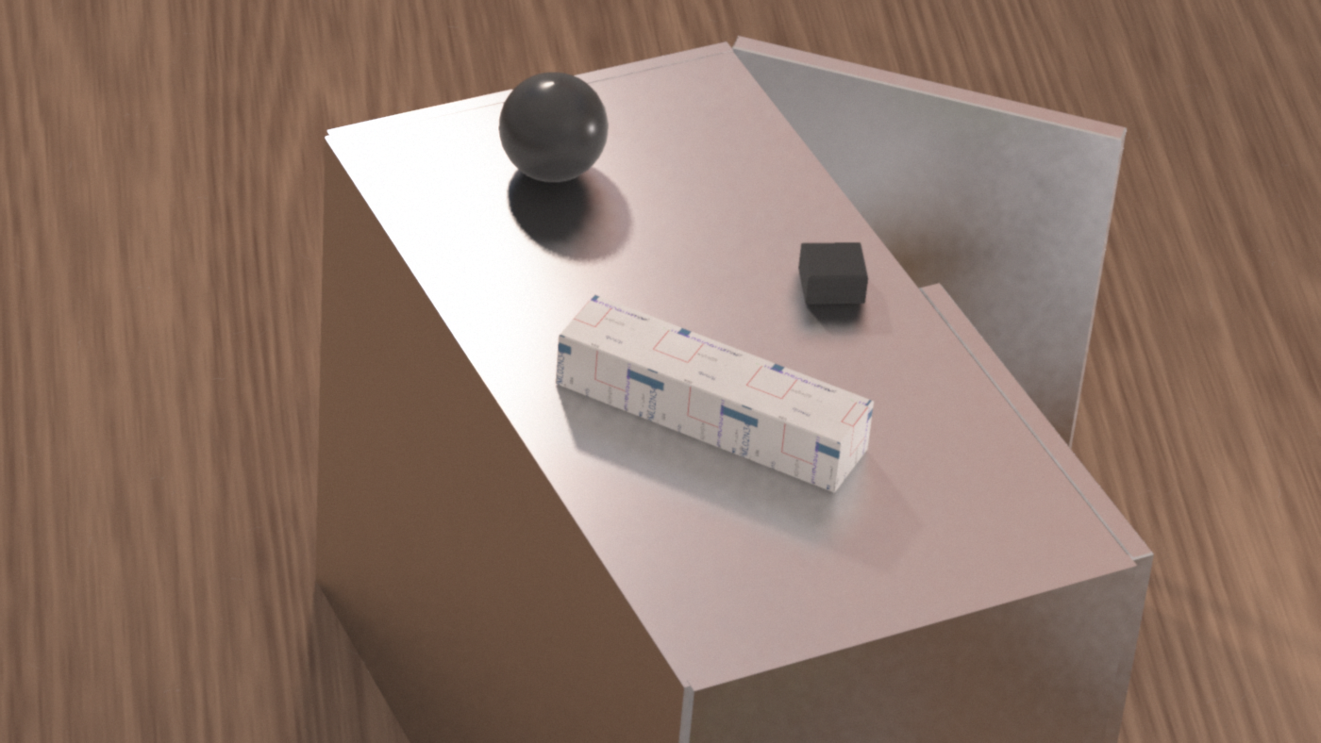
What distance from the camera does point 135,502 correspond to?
2.91 metres

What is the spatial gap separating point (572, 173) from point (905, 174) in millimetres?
267

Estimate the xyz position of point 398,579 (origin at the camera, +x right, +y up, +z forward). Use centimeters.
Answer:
(-16.5, -13.1, 269.8)

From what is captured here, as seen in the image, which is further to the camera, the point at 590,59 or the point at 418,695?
the point at 590,59

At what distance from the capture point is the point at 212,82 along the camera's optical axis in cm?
328.0

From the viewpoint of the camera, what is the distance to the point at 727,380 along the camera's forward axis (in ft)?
7.93

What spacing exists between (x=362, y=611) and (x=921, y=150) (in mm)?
469

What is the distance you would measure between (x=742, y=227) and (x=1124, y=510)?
1.670 feet

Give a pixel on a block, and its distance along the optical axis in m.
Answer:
[833,272], 2.524 m

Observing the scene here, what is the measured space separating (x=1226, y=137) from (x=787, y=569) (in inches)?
41.97

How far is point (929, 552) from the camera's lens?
7.795 feet

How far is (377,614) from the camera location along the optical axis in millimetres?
2755

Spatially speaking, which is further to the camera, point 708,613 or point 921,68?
point 921,68

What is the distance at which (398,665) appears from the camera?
8.988 feet

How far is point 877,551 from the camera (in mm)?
2374

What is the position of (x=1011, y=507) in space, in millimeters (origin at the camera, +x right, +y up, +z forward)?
(197, -77, 2409)

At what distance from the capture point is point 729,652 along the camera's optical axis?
230.4 cm
